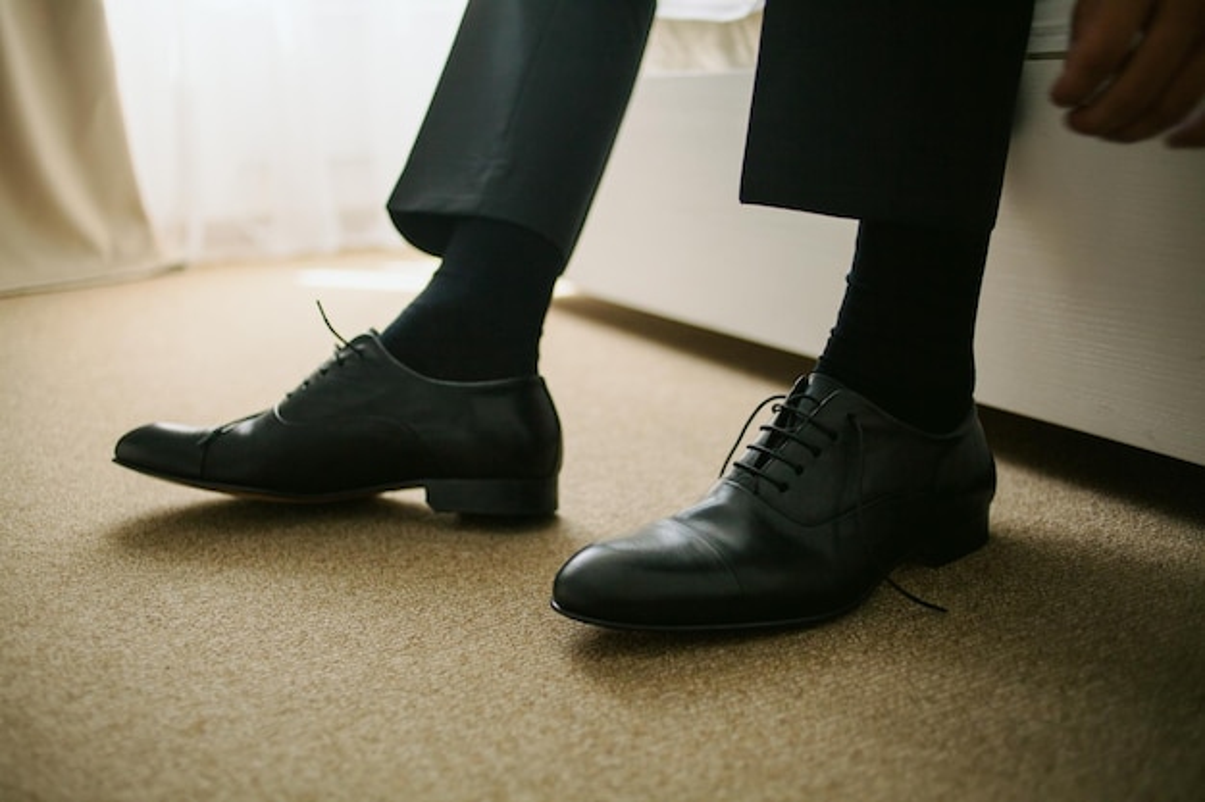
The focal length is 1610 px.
> Judging by the image, how wide do you think the black leather shoe at pixel (372, 441) is? Round it. Write numbers in words.
ten centimetres
> Which object is physically larger, the shoe heel at pixel (493, 497) or the black leather shoe at pixel (372, 441)?
the black leather shoe
> What is the longest dimension of the shoe toe cap at pixel (647, 581)? Round it. Write numbers in words.
ten centimetres
> Edge to edge, how wide is the black sock at pixel (911, 322)? Round it. Write numbers in words.
eight centimetres
